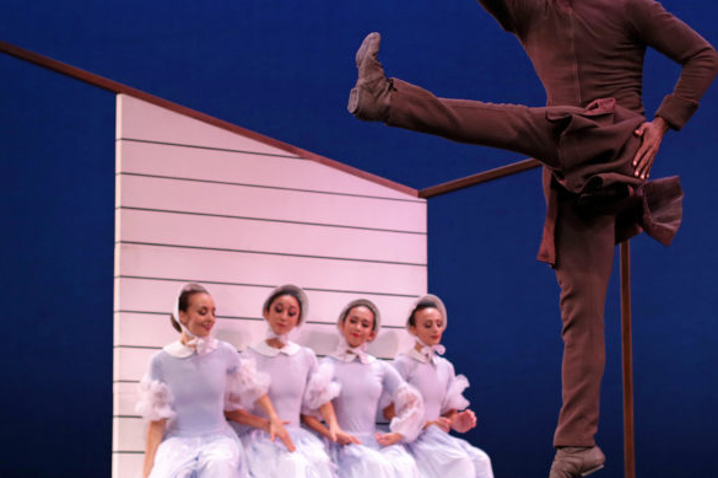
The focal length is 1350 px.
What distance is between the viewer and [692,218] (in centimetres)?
737

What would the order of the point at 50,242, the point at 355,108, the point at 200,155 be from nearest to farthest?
1. the point at 355,108
2. the point at 200,155
3. the point at 50,242

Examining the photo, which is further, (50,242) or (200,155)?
(50,242)

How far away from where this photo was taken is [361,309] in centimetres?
592

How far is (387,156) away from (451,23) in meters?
0.89

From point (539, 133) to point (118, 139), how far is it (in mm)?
2660

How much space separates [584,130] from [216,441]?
9.07 ft

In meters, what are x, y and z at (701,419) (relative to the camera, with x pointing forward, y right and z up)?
(7.39, 1.86, -0.98)

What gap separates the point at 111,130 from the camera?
7.82 meters

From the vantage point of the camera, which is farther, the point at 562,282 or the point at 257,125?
the point at 257,125

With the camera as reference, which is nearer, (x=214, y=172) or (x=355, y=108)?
(x=355, y=108)

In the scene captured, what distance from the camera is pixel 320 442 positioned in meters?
5.77

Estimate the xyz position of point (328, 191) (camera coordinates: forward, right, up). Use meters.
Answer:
(5.86, -0.13, 0.21)

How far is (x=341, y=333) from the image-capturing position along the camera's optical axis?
596 centimetres

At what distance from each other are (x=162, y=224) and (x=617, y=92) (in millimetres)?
2626

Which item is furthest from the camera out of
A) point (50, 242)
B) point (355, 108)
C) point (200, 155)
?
point (50, 242)

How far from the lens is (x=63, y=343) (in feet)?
23.9

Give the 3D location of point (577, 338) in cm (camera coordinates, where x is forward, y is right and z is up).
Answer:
(312, 50, -23)

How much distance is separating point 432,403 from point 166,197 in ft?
5.19

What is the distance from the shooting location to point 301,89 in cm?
790

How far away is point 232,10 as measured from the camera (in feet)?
25.7

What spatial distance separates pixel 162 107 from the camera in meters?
5.41

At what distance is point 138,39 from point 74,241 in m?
1.25
